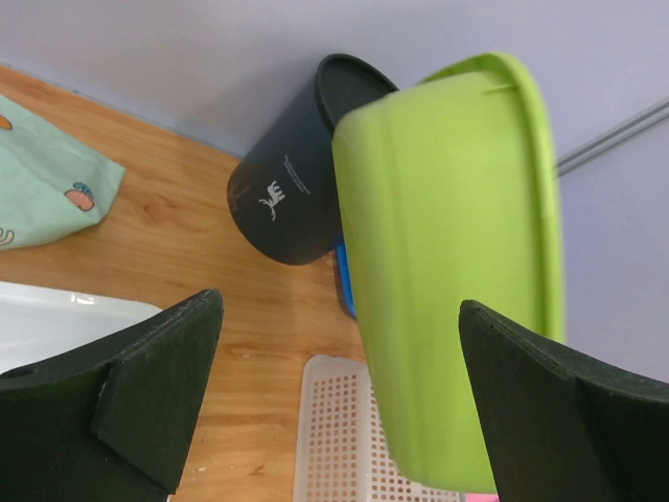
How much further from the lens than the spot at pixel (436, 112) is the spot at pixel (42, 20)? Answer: 299 millimeters
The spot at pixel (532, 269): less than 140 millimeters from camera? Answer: Nope
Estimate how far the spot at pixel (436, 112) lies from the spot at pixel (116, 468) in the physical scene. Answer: 181 millimeters
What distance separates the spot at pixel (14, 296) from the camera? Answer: 311 millimeters
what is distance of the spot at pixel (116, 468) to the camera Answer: 83 millimeters
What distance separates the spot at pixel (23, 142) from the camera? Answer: 481 millimeters
